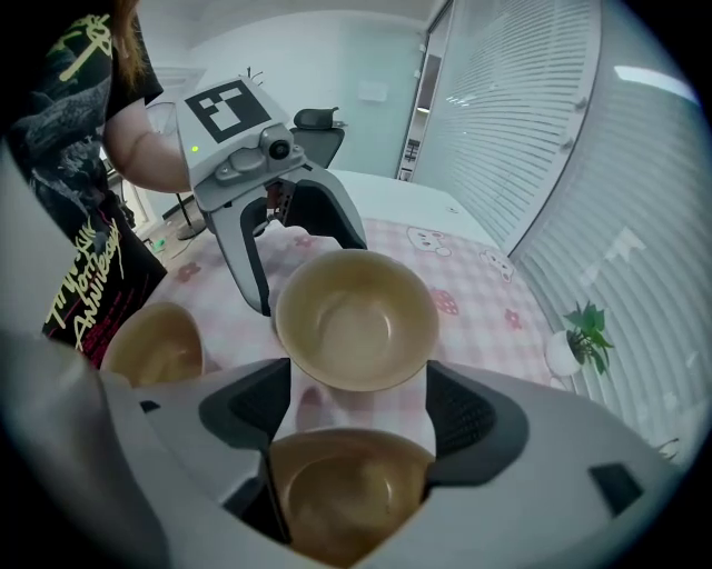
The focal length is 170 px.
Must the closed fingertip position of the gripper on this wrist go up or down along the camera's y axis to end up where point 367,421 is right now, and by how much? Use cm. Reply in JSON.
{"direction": "down", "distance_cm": 5.9}

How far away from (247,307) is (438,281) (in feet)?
0.794

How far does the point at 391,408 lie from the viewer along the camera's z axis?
0.113 meters

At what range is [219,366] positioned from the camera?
114mm

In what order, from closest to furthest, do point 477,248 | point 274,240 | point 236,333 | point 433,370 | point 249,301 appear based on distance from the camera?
point 433,370 → point 249,301 → point 236,333 → point 274,240 → point 477,248

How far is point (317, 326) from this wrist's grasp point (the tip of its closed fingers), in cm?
4.2

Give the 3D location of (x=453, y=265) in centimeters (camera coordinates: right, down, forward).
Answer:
(16.1, -2.0, 25.2)

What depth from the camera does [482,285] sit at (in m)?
0.230

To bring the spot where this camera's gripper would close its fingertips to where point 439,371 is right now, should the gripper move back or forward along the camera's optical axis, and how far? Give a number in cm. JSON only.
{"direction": "back", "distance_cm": 3.7}

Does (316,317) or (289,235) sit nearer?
(316,317)

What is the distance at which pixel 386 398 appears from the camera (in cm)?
11.8

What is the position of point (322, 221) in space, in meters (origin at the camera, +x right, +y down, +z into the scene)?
(-0.037, -0.061, 0.177)

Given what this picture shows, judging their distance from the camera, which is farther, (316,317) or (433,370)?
(316,317)

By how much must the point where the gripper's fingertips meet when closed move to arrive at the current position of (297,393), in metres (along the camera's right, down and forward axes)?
(-0.039, 0.039, 0.006)

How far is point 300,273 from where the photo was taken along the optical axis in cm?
13.4

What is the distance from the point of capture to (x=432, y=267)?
0.790 feet

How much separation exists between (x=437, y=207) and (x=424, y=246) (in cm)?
23.9

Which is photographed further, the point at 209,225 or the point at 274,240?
the point at 274,240

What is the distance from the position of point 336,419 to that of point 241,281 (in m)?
0.125

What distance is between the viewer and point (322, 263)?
0.472 ft

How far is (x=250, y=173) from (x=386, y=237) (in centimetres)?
21.9

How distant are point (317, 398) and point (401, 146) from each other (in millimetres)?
2416

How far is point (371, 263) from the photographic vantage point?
0.502 feet

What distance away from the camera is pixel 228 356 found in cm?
12.2

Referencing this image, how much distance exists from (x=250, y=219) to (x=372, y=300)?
0.414 ft

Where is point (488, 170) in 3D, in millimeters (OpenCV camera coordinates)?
(411, -330, 379)

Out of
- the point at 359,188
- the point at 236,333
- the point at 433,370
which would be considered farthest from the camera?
the point at 359,188
